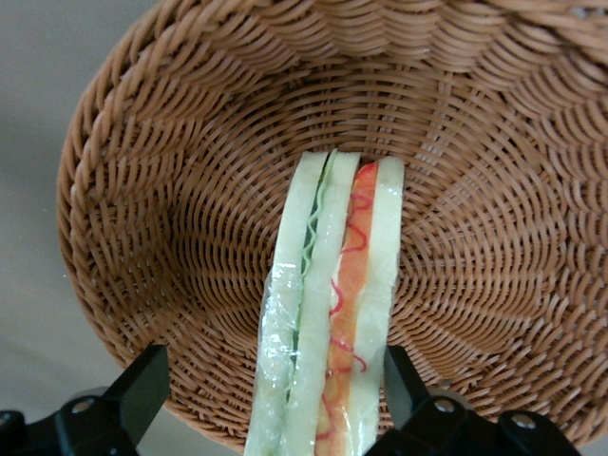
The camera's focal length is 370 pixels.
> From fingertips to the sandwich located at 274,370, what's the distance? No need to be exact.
2 centimeters
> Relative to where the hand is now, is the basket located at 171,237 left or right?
Left
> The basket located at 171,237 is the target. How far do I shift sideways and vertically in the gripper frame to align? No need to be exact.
Left: 7 centimeters, up: 4 centimeters
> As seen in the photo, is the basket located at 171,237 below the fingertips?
No
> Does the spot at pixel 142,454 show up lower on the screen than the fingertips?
Yes
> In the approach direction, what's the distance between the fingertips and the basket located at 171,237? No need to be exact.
7 centimeters
